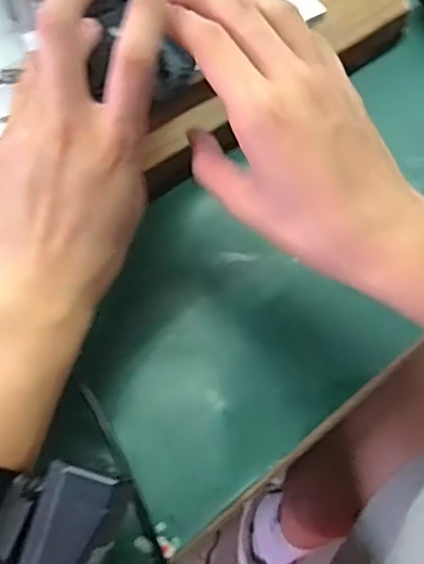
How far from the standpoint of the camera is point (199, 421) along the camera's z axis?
1.211 feet

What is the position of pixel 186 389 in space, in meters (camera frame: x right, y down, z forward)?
(-0.014, 0.059, 0.376)

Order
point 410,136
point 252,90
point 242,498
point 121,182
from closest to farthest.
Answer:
point 252,90 → point 121,182 → point 242,498 → point 410,136

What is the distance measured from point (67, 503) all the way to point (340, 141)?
191mm

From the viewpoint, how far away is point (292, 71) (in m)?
0.286

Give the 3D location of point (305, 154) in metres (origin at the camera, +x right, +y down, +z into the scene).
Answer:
(0.042, -0.057, 0.282)

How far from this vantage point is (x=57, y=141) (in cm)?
29.8

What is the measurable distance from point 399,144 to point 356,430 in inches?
9.79

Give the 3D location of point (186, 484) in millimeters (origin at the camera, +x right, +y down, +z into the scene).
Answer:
(-13, 105, 355)

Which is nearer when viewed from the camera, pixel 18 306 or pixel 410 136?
pixel 18 306

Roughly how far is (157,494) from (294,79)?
8.76 inches

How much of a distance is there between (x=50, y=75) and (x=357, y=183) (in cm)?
14.8

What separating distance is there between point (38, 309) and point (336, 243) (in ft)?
0.455

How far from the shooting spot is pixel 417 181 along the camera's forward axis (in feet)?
1.471

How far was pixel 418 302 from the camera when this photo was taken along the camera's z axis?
0.967ft

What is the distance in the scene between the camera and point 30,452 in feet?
0.971

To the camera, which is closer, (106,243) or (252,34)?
(252,34)

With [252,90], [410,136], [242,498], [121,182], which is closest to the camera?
[252,90]

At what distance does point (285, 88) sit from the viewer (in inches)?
11.09

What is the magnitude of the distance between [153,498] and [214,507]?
32mm

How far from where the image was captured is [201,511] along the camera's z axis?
0.350 meters

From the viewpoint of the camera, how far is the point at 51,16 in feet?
0.937
